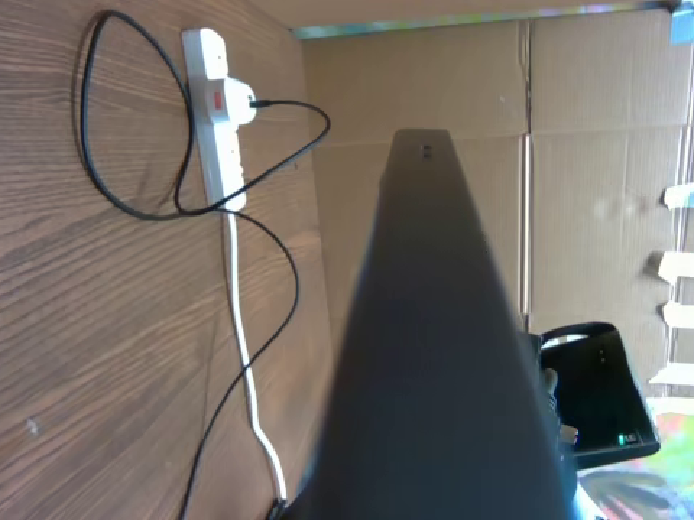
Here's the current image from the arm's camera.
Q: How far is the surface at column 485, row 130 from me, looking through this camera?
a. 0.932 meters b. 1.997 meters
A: a
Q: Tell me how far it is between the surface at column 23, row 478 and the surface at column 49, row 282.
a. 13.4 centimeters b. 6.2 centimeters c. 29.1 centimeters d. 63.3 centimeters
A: a
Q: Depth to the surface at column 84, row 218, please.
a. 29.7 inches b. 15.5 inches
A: b
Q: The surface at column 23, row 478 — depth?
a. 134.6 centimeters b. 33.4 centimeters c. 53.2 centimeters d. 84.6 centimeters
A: b
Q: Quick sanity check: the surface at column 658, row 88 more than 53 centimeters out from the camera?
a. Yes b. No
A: a
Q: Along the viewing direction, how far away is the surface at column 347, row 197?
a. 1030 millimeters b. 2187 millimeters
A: a
